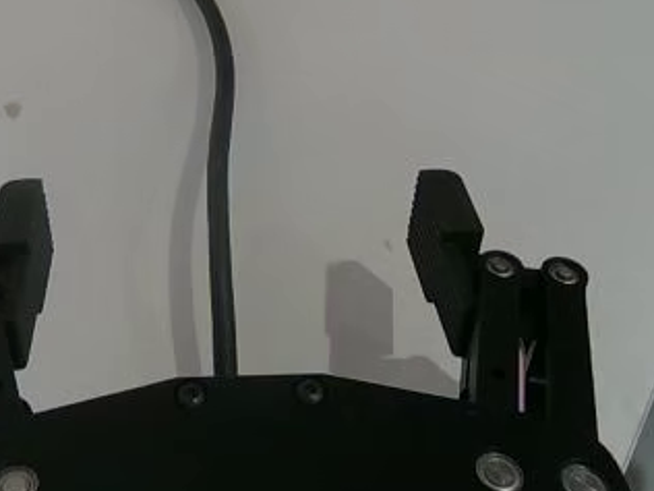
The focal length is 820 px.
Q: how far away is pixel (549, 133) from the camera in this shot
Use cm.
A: 21 cm
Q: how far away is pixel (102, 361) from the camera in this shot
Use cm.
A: 20 cm
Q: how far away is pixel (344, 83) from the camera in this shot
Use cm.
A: 23 cm
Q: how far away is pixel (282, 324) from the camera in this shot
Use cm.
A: 20 cm
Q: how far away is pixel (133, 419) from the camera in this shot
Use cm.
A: 11 cm
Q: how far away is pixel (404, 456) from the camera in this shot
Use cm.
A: 11 cm
